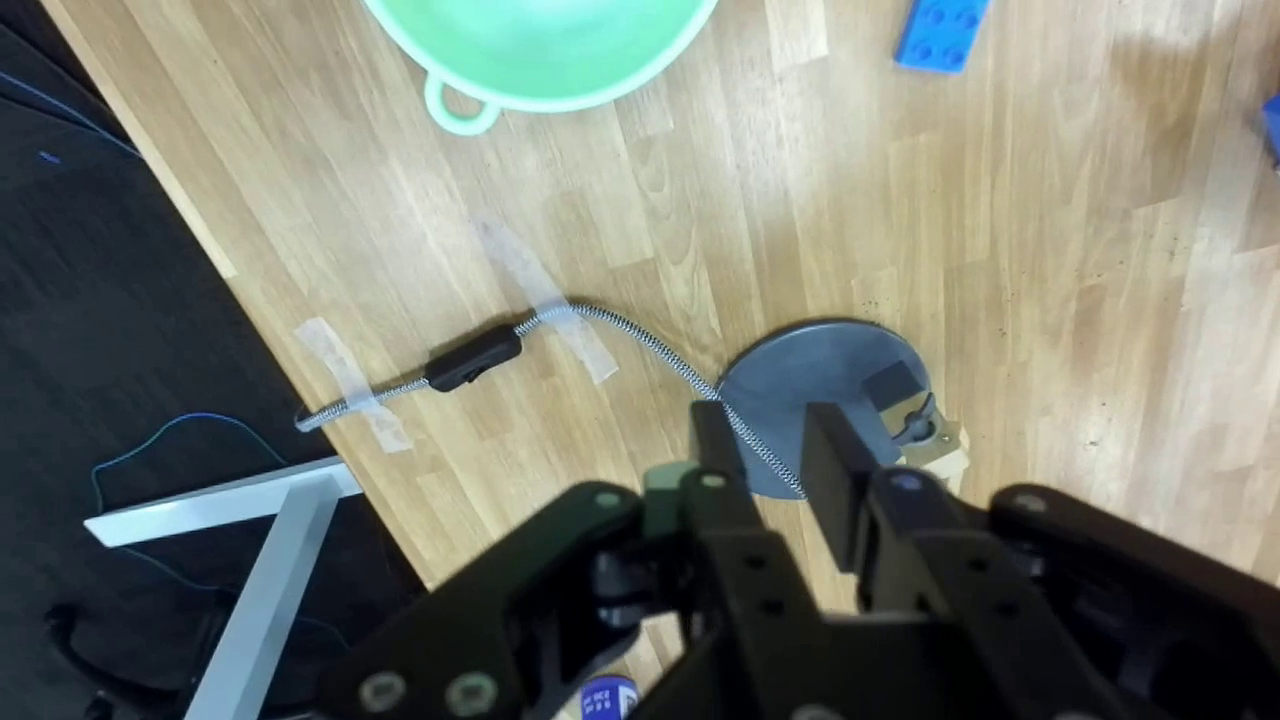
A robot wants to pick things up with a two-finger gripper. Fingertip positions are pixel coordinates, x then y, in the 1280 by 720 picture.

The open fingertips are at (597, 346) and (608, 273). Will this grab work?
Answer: Yes

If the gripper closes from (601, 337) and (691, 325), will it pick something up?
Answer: Yes

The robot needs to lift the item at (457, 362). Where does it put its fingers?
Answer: [[510, 296], [526, 366]]

